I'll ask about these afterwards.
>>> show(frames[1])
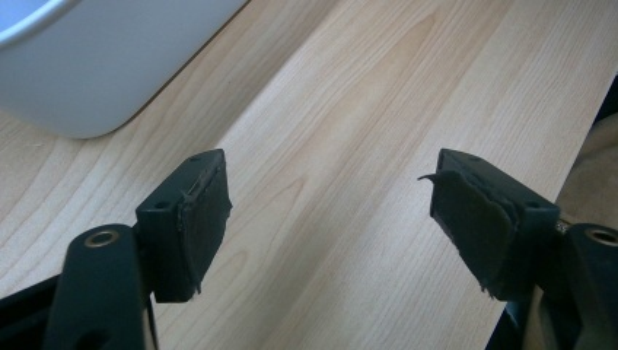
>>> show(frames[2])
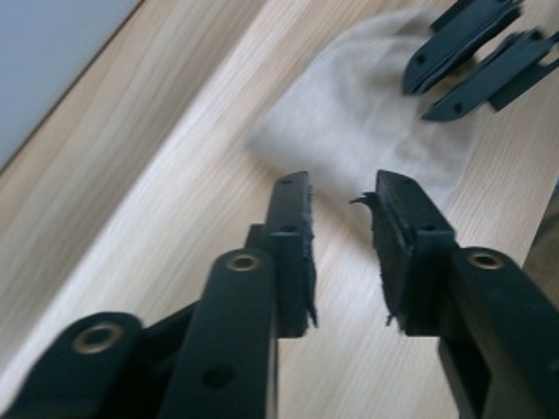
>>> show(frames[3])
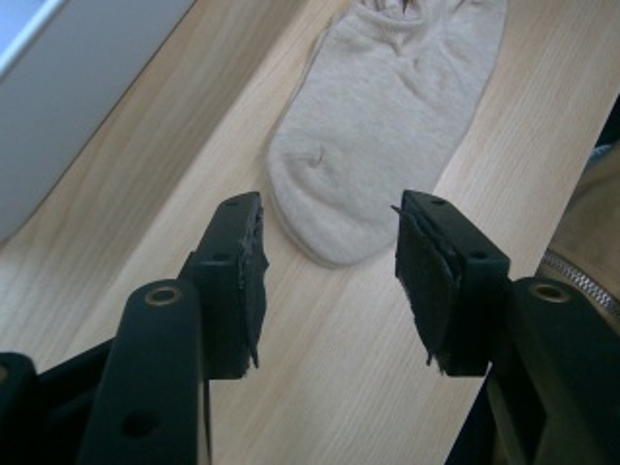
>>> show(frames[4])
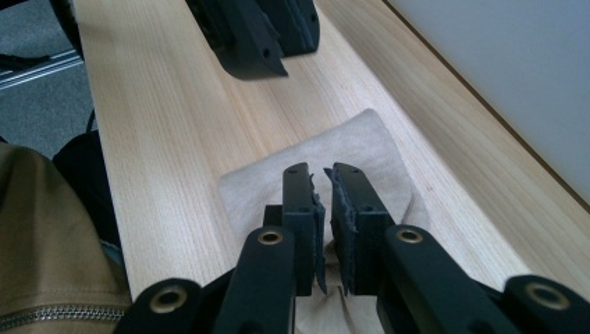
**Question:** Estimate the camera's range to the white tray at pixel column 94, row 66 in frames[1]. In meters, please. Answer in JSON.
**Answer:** {"result_m": 0.126}

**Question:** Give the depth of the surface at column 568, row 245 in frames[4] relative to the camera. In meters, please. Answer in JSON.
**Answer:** {"result_m": 0.145}

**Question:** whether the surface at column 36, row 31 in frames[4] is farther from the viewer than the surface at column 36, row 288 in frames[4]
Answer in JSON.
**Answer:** {"result": true}

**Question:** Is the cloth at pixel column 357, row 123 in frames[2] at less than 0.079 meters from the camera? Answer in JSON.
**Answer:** {"result": false}

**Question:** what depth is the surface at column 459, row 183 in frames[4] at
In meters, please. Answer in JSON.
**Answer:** {"result_m": 0.162}

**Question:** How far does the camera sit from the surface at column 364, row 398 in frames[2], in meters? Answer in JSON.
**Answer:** {"result_m": 0.162}

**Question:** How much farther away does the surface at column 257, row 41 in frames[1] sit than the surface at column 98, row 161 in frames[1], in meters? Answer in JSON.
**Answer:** {"result_m": 0.027}

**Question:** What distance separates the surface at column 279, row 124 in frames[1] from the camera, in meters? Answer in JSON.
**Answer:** {"result_m": 0.180}

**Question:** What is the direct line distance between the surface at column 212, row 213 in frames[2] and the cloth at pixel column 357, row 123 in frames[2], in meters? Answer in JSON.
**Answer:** {"result_m": 0.078}

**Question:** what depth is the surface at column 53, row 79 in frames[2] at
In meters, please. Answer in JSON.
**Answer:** {"result_m": 0.154}

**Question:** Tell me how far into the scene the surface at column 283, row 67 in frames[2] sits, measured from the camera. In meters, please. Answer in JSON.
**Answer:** {"result_m": 0.183}

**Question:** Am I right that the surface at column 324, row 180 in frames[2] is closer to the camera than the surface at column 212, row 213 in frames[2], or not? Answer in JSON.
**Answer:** {"result": true}

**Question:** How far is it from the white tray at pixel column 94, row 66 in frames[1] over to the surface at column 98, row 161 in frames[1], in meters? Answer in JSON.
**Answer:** {"result_m": 0.060}

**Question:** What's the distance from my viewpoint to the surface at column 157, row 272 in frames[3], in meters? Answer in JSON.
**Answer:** {"result_m": 0.189}

